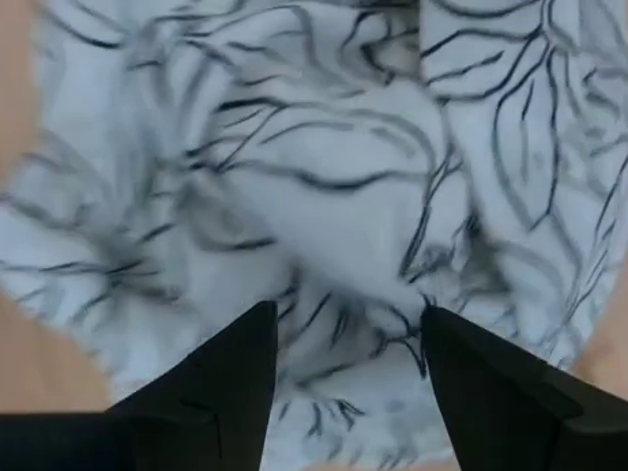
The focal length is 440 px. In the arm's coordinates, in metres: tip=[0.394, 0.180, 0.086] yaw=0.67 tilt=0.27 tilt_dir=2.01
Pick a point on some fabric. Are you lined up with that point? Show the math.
Fabric: at (348, 158)
Going straight down, the gripper lands at: (352, 319)
Gap right in the image ~ -0.002 m
Gap up in the image ~ 0.040 m
Image right, in the arm's axes = (cos(yaw), sin(yaw)) = (cos(0.67), sin(0.67)) = (0.784, 0.621)
Image up, in the arm's axes = (-sin(yaw), cos(yaw)) = (-0.621, 0.784)
Move = gap right * image right + gap up * image up = -0.002 * (0.784, 0.621) + 0.040 * (-0.621, 0.784) = (-0.026, 0.030) m
New position = tip + move = (0.394, 0.180) + (-0.026, 0.030) = (0.368, 0.210) m
Distance to move = sqrt((-0.026)**2 + 0.030**2) = 0.040 m
Lined up (within 0.02 m)? 0.040 >= 0.02, so no
